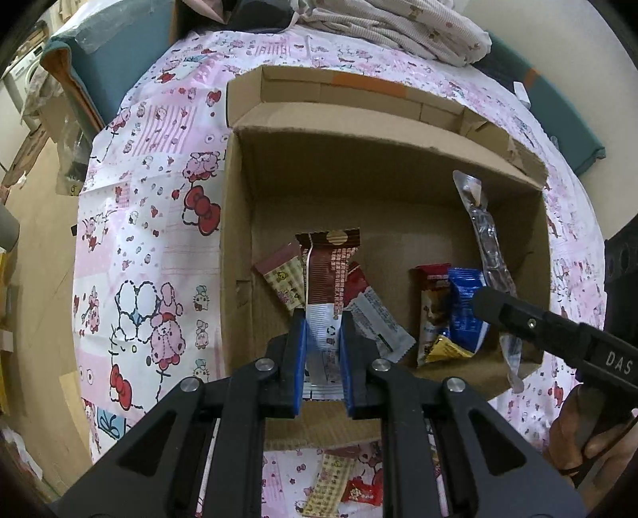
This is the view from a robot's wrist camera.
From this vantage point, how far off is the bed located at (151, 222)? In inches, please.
8.9 inches
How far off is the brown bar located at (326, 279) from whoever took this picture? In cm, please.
11.3 centimeters
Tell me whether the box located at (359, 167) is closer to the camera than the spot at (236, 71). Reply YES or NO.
YES
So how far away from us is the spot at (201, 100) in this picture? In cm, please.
29.6 centimeters
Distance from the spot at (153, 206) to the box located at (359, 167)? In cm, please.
22.9 centimeters
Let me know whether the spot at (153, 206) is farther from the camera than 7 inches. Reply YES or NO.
YES
